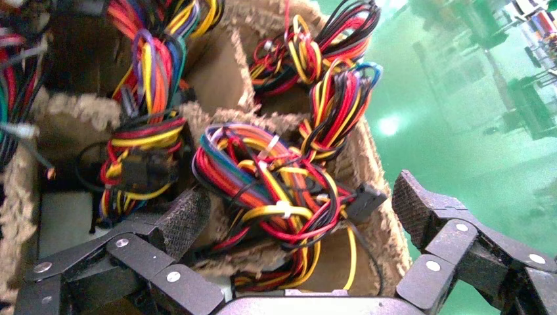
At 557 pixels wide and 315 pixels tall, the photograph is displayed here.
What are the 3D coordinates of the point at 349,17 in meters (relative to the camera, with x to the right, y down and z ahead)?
(0.046, -0.095, 0.189)

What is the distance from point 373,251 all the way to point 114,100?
0.180m

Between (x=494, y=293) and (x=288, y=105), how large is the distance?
7.25 inches

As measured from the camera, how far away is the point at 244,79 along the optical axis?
0.642 ft

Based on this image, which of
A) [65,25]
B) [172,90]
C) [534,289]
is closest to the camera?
[534,289]

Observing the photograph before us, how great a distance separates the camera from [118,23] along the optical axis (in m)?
0.142

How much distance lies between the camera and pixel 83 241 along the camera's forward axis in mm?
194

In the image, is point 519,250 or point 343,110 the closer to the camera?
point 519,250

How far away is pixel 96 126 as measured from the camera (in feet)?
0.482

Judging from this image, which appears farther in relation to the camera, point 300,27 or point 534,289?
point 300,27

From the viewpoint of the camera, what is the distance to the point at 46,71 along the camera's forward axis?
0.123m

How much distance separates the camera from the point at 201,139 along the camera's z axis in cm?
12.4

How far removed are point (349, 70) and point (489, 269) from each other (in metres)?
0.124

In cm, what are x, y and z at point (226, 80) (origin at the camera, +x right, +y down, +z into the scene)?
(-3.9, -5.8, 20.8)

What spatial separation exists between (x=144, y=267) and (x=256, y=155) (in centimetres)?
7.7

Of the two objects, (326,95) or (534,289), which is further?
(326,95)

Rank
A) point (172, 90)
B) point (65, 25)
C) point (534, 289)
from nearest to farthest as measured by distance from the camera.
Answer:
point (534, 289)
point (172, 90)
point (65, 25)

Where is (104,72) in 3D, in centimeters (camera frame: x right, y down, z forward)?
(-14.3, -7.2, 23.1)

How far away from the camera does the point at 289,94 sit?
23.4 centimetres

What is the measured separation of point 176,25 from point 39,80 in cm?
7.3

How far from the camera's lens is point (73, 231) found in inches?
7.61

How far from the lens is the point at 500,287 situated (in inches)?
3.55

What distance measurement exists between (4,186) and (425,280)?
0.517 feet
